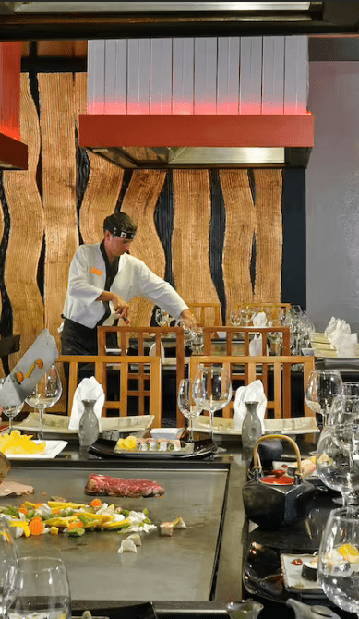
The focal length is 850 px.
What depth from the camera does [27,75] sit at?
23.5ft

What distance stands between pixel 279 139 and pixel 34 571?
439cm

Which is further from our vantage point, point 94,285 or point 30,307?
point 30,307

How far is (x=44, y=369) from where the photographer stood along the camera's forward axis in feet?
7.02

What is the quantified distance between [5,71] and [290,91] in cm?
206

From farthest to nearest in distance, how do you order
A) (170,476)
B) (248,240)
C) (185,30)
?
(248,240), (170,476), (185,30)

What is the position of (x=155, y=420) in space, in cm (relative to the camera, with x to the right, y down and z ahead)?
(-8, 39, 295)

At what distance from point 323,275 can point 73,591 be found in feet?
20.2

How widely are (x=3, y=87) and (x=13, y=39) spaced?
4444mm

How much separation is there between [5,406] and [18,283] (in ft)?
16.5

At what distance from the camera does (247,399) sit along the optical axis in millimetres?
2695

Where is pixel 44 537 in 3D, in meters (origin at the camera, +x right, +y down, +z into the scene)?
(-0.27, 0.45, 1.69)

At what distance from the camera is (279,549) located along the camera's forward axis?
1.55m

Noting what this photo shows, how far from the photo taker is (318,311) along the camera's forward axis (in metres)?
7.36

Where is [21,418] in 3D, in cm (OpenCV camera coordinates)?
(-124, 85, 663)

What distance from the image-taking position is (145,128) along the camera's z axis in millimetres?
5094

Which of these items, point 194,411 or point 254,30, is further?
point 194,411

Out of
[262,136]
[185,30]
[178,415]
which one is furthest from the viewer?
[262,136]

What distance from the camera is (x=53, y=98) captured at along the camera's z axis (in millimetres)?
7129

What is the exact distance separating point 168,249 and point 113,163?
43.1 inches

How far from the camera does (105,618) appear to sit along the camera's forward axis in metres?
1.12

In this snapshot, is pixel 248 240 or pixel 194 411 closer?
pixel 194 411

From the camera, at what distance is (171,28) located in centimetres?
178
